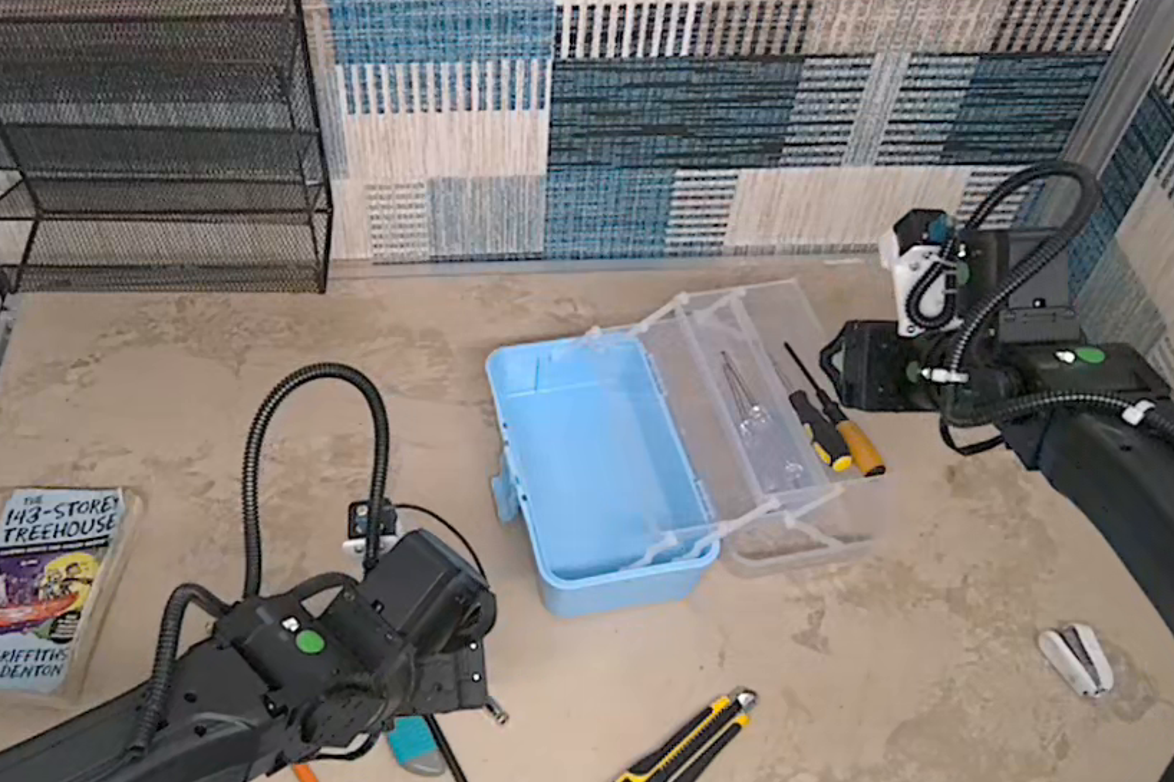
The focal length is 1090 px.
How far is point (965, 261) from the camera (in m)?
0.70
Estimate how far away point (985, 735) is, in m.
0.90
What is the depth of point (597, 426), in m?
1.07
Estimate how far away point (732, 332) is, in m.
1.05
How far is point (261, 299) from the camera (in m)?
1.22
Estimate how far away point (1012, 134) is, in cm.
115.2
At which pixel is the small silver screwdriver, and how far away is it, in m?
(752, 418), 0.951 m
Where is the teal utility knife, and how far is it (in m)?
(412, 743), 0.885 m
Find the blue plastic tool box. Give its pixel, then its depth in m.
(599, 465), 1.065 m
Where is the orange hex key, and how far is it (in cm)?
(306, 775), 87.2 cm
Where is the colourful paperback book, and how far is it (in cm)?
(25, 609), 94.7 cm
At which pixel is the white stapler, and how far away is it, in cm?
(1078, 652), 92.5 cm
